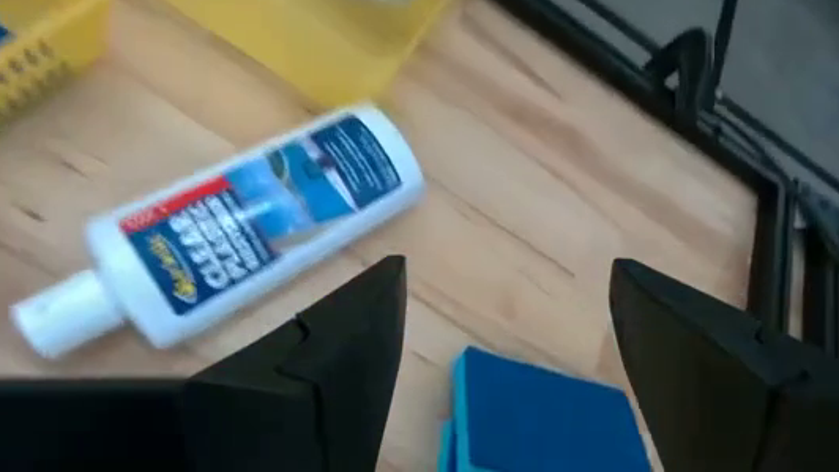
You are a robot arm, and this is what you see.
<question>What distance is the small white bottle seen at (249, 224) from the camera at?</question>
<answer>23.4 centimeters</answer>
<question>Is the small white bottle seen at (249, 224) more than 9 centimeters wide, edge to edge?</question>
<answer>no</answer>
